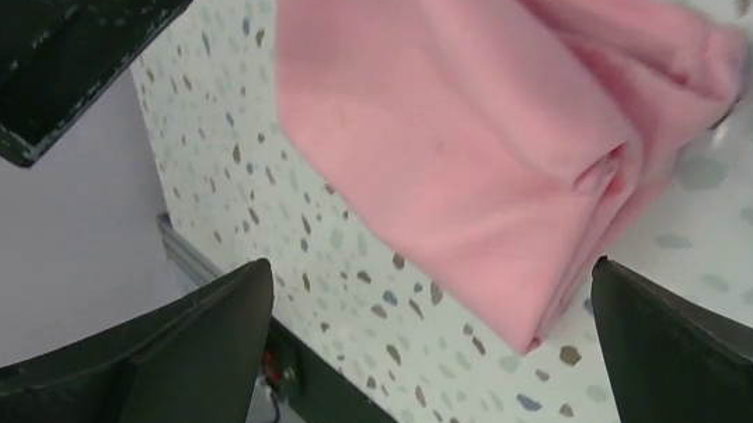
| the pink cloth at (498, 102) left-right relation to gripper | right |
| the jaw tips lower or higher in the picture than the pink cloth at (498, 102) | lower |
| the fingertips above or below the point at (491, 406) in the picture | above |
